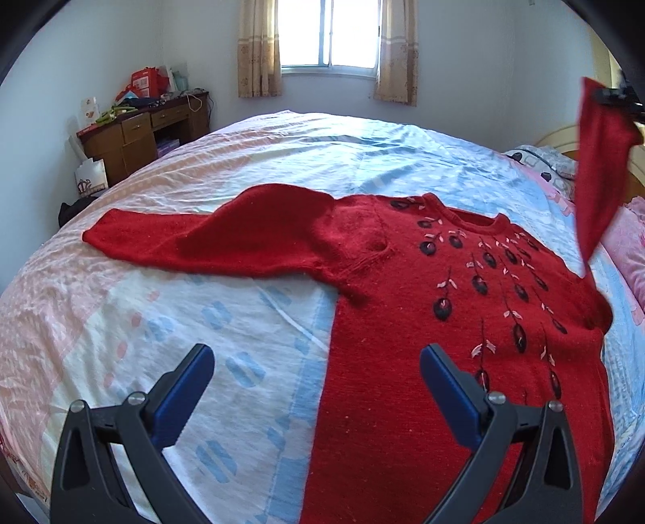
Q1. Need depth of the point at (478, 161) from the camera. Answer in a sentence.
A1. From the viewpoint of this photo, the point at (478, 161) is 68.0 centimeters away.

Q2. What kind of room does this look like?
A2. A bedroom

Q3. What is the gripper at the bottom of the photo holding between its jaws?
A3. Nothing, its jaws are open

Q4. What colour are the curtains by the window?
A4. The curtains are beige or tan.

